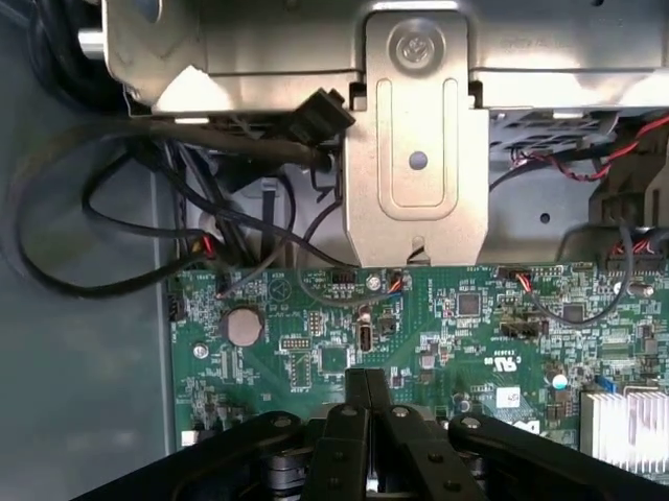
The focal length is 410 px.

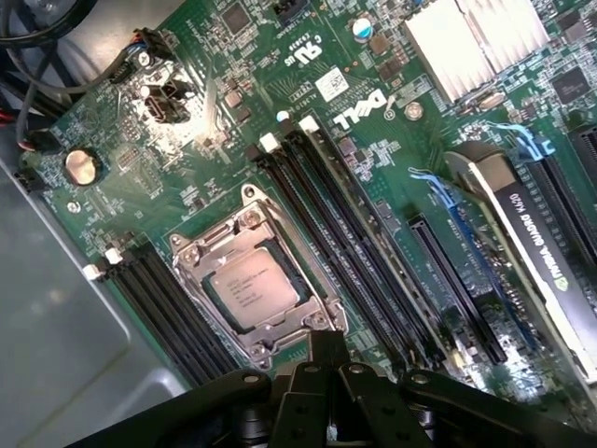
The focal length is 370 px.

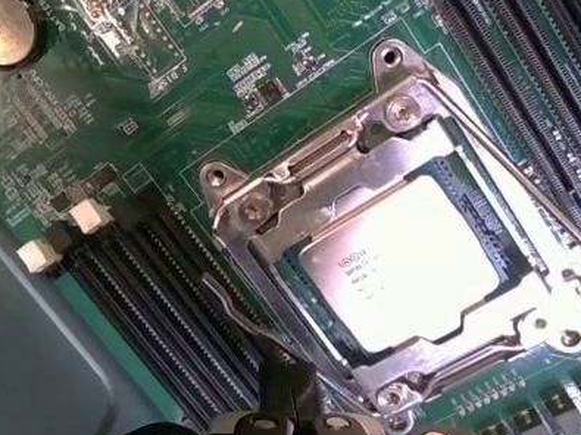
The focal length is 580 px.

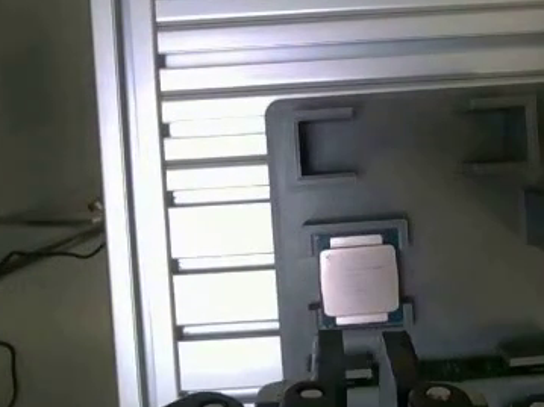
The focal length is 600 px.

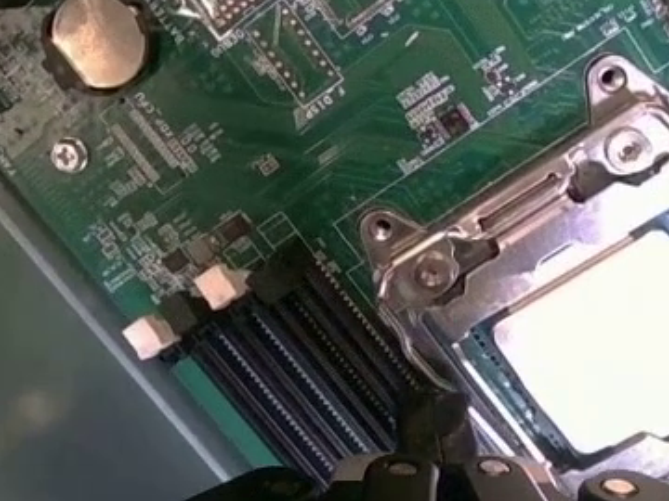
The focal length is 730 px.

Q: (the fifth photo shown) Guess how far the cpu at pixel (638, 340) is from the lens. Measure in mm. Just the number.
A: 150
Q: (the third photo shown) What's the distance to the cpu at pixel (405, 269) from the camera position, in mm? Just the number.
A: 159
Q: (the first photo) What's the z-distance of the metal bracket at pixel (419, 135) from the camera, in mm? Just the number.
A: 136
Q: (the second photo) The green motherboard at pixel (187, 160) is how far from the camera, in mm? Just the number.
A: 205
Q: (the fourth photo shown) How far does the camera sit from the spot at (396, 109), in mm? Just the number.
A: 325
